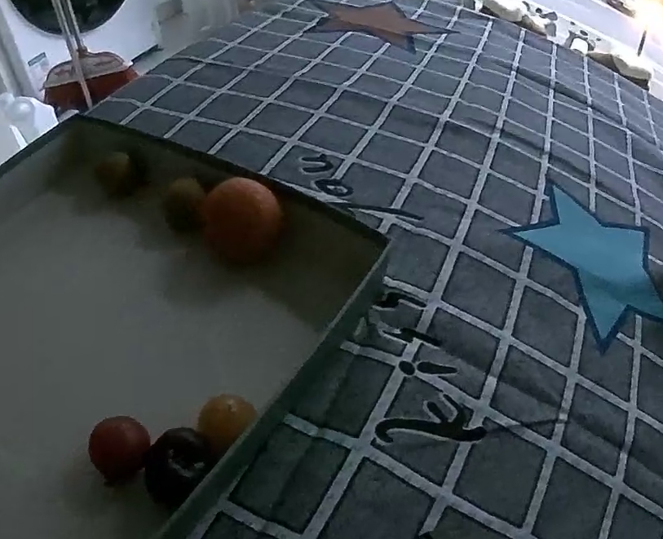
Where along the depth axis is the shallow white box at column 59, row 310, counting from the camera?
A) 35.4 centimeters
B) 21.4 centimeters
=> B
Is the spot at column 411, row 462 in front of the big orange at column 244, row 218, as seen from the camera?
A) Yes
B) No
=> A
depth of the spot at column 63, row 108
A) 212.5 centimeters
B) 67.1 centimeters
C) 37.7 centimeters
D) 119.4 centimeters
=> D
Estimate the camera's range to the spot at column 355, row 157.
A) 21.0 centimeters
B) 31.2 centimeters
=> B
